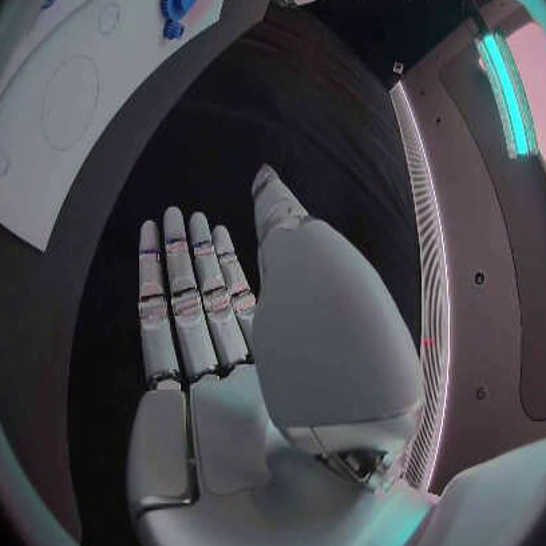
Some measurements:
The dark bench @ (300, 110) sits 0.90m from the camera.
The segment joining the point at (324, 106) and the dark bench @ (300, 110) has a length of 0.26m.
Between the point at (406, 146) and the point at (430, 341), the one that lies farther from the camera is the point at (406, 146).
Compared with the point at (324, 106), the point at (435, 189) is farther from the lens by 0.21m.
